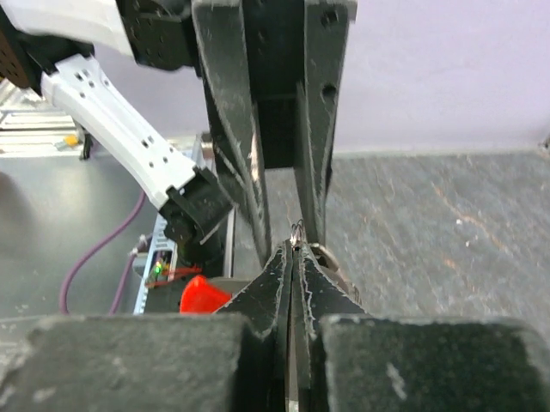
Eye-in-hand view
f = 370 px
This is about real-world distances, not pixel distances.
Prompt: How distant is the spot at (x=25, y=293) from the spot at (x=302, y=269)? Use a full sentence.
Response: The straight-line distance between the spot at (x=302, y=269) and the spot at (x=25, y=293) is 0.564 m.

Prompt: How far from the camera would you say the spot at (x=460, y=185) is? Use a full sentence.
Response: The camera is separated from the spot at (x=460, y=185) by 0.678 m.

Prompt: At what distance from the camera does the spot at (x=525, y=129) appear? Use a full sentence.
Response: The z-distance from the camera to the spot at (x=525, y=129) is 0.801 m.

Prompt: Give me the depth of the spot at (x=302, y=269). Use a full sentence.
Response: From the viewpoint of this photo, the spot at (x=302, y=269) is 0.109 m away.

